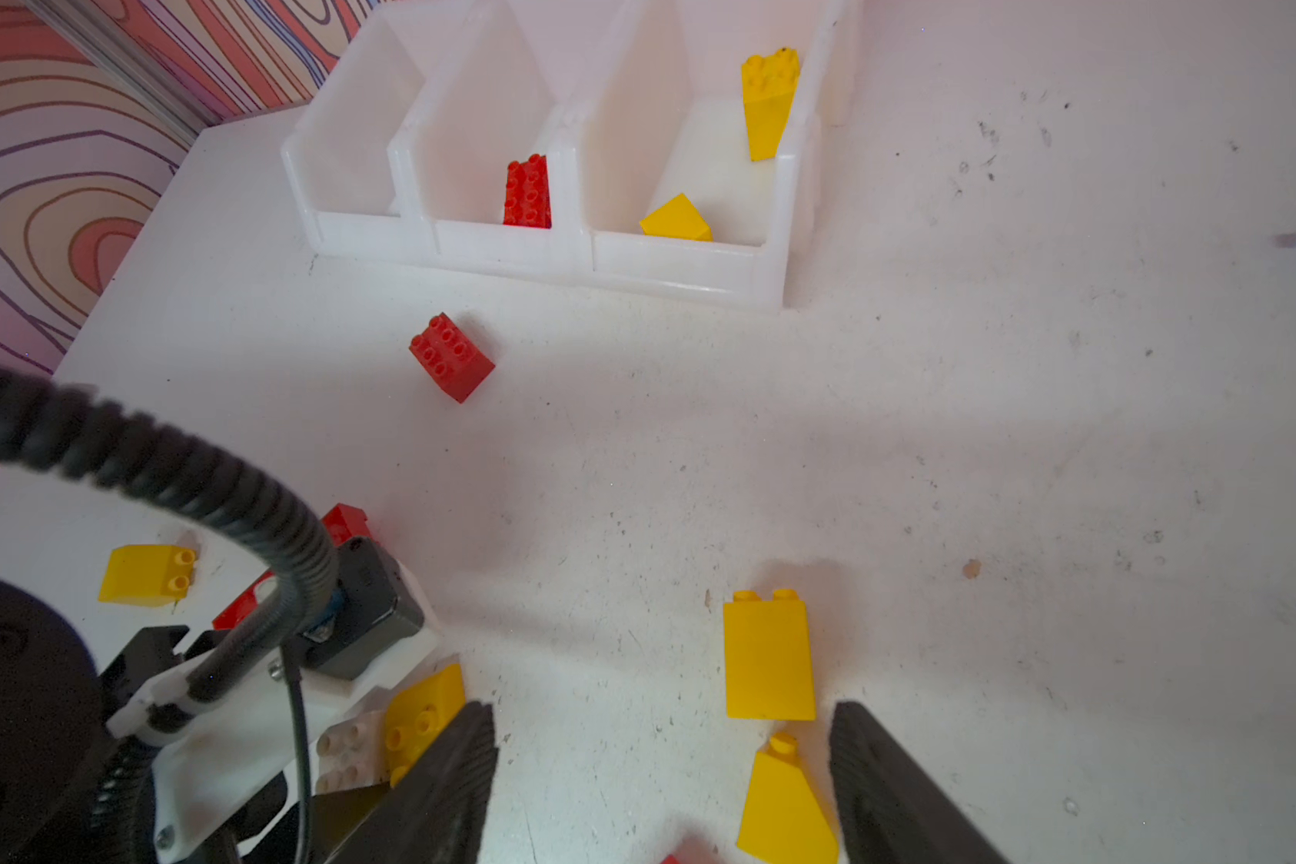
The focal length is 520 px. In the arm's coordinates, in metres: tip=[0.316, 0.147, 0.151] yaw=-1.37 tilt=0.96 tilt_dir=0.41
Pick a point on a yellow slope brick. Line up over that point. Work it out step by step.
Yellow slope brick: at (782, 817)
Where the gripper would land: (746, 723)
Gap right in the picture ≈ 0.010 m
Gap up in the picture ≈ -0.027 m
Picture right, in the arm's axes = (cos(yaw), sin(yaw)) = (cos(-1.37), sin(-1.37)) = (0.199, -0.980)
Picture up, in the arm's axes = (-sin(yaw), cos(yaw)) = (0.980, 0.199)
Move = gap right · picture right + gap up · picture up = 0.010 · (0.199, -0.980) + (-0.027) · (0.980, 0.199) = (-0.024, -0.015) m
New position = tip + move = (0.316, 0.147) + (-0.024, -0.015) = (0.292, 0.132) m
Length of the move = √((-0.024)² + (-0.015)²) = 0.028 m
Lined up already (within 0.02 m)? 0.028 ≥ 0.02, so no
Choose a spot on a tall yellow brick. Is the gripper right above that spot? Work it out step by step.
Tall yellow brick: at (767, 657)
Where the gripper would land: (746, 723)
Gap right in the picture ≈ 0.009 m
Gap up in the picture ≈ 0.021 m
Picture right, in the arm's axes = (cos(yaw), sin(yaw)) = (cos(-1.37), sin(-1.37)) = (0.199, -0.980)
Picture up, in the arm's axes = (-sin(yaw), cos(yaw)) = (0.980, 0.199)
Move = gap right · picture right + gap up · picture up = 0.009 · (0.199, -0.980) + 0.021 · (0.980, 0.199) = (0.022, -0.005) m
New position = tip + move = (0.316, 0.147) + (0.022, -0.005) = (0.338, 0.142) m
Length of the move = √(0.022² + (-0.005)²) = 0.023 m
Lined up (within 0.02 m)? 0.023 ≥ 0.02, so no
